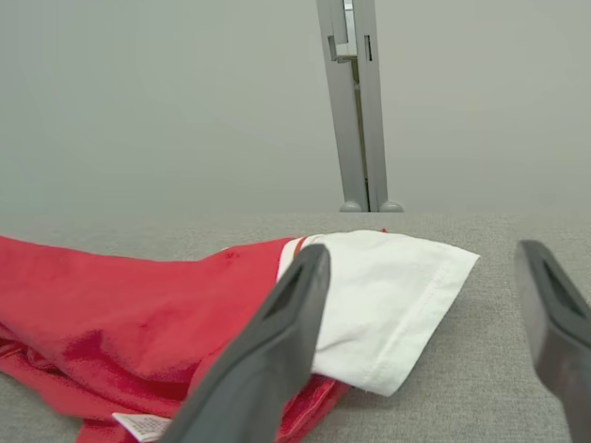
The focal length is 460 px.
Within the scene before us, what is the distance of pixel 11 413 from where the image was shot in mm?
295

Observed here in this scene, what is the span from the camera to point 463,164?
691 mm

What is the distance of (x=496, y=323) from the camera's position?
27.6 centimetres

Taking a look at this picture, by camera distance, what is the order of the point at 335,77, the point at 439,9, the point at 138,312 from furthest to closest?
1. the point at 335,77
2. the point at 439,9
3. the point at 138,312

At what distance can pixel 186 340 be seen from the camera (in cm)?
24.4

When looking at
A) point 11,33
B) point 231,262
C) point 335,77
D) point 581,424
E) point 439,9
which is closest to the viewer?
point 581,424

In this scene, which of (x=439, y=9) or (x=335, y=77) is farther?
(x=335, y=77)

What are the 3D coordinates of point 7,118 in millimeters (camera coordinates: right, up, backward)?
(-487, 180, -923)

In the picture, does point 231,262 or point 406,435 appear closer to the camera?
point 406,435

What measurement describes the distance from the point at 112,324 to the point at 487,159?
0.586 metres

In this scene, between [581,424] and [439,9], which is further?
[439,9]

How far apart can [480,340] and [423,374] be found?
0.146ft

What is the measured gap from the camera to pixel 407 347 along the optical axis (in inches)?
9.29

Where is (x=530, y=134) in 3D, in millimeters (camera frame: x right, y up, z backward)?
(347, 130, -634)

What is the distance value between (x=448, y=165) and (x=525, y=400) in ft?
1.720

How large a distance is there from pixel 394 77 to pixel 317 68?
116 millimetres

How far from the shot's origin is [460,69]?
62.7 cm

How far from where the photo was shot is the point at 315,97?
720 mm

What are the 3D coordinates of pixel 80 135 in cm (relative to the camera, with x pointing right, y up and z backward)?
(-35.7, 14.7, -89.2)

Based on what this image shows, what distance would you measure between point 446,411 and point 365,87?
550 millimetres

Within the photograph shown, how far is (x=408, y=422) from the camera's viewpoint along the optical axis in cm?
22.9

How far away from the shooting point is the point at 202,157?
2.735 ft

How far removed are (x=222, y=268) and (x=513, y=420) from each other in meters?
0.193
